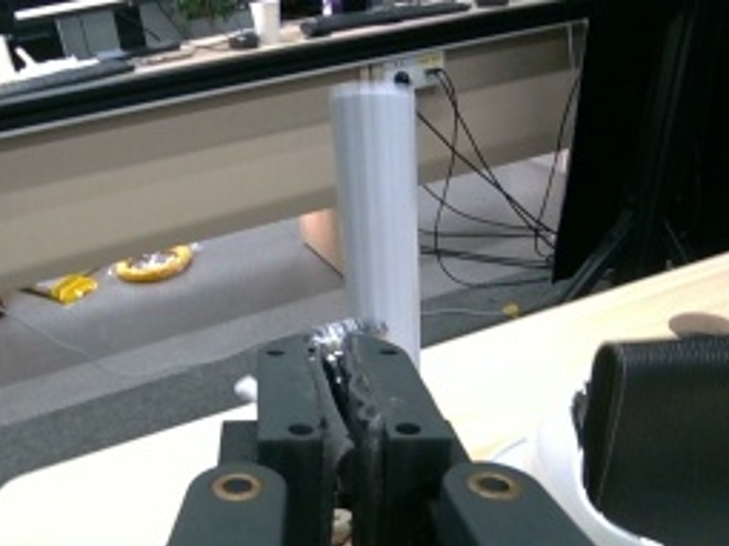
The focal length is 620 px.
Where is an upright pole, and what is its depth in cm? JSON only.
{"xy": [375, 215], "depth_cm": 15.2}
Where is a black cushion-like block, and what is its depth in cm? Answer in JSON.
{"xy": [721, 427], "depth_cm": 24.4}
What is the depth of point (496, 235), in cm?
199.2
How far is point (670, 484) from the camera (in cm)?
25.4
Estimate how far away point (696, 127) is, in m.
1.25
